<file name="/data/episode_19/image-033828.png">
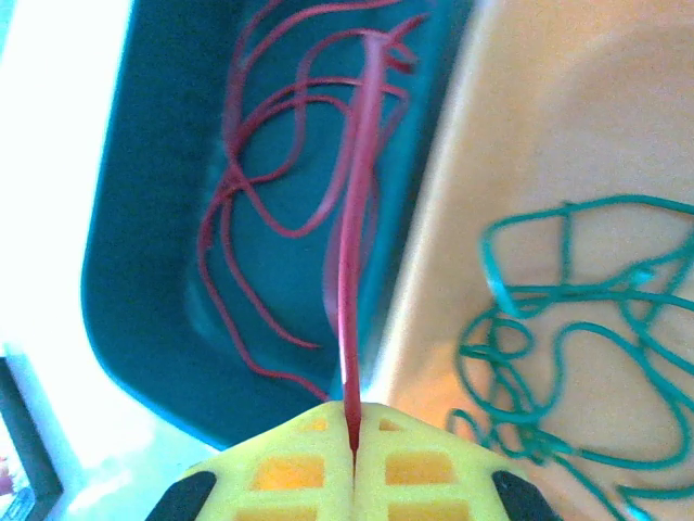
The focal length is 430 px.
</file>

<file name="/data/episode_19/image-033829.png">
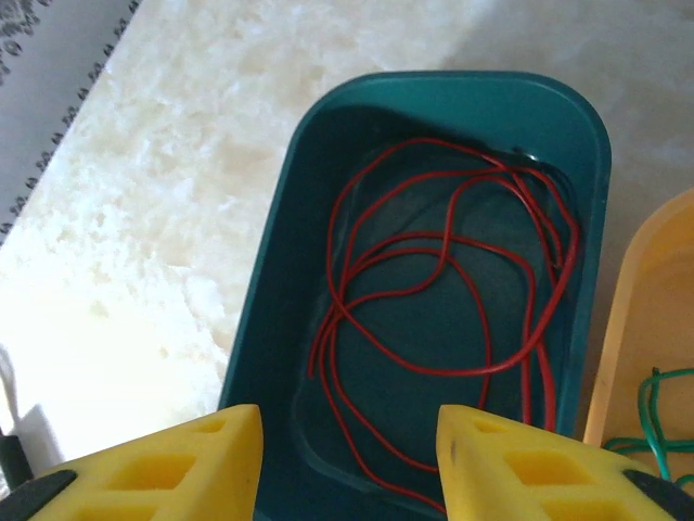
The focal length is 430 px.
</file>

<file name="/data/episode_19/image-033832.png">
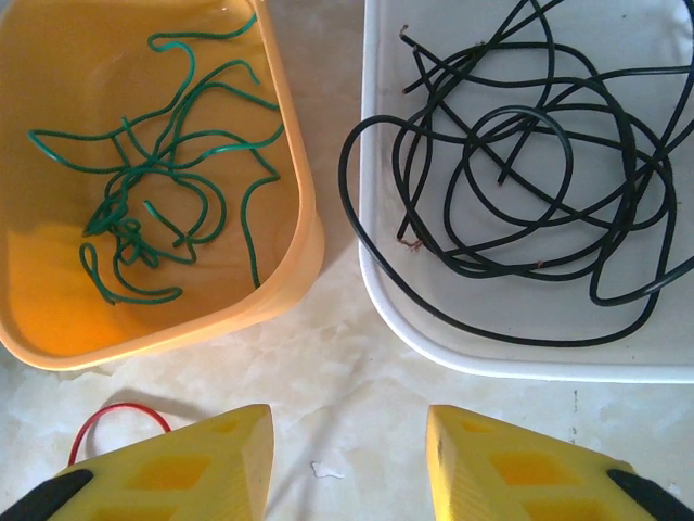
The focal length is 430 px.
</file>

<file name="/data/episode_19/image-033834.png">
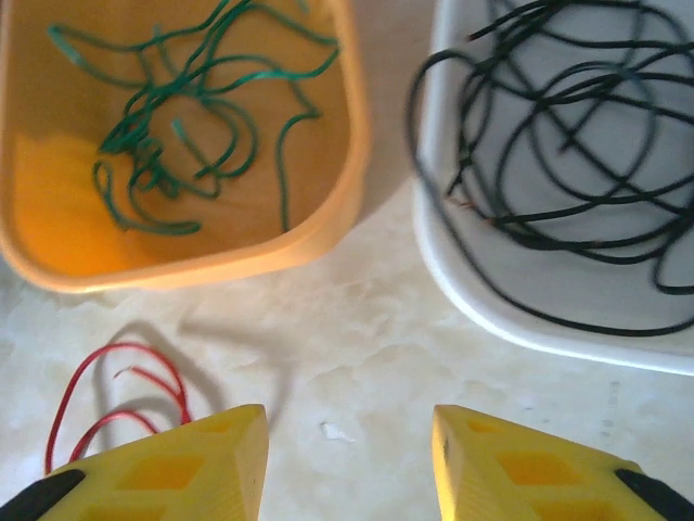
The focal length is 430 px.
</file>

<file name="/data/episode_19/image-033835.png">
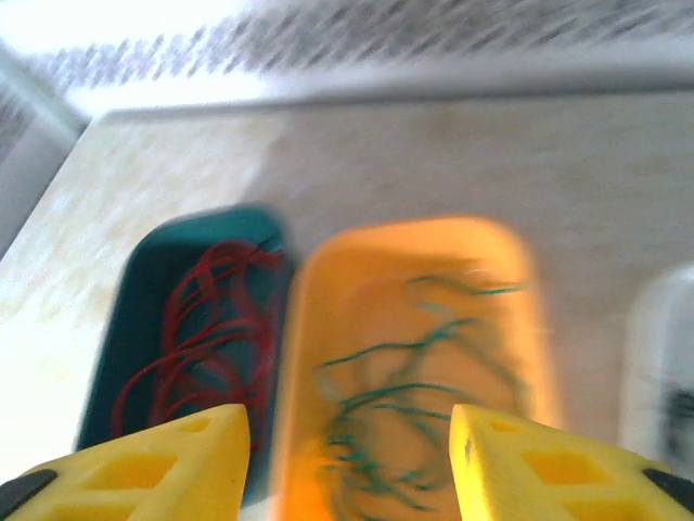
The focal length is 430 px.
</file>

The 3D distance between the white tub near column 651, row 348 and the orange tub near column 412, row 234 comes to 18cm.
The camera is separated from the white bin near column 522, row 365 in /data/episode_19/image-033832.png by 14cm.
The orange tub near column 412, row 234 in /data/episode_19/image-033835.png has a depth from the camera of 33cm.
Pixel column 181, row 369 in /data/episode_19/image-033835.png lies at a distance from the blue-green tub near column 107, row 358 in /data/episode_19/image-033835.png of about 6cm.
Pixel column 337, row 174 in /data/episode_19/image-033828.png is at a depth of 22cm.
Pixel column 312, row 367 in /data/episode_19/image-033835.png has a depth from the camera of 32cm.
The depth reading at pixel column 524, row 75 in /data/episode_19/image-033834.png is 22cm.
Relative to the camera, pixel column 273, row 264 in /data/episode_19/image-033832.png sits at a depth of 24cm.
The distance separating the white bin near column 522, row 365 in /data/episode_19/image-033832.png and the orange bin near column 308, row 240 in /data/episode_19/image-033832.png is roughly 9cm.
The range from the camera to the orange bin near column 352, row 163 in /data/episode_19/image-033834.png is 15cm.
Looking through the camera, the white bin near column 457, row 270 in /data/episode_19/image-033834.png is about 14cm away.
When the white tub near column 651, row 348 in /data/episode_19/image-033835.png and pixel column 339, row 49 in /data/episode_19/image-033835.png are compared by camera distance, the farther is pixel column 339, row 49 in /data/episode_19/image-033835.png.
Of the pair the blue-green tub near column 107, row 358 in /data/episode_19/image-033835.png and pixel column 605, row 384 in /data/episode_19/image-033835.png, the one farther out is the blue-green tub near column 107, row 358 in /data/episode_19/image-033835.png.
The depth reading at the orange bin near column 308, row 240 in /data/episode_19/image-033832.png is 18cm.
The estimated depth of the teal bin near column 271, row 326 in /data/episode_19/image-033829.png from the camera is 25cm.
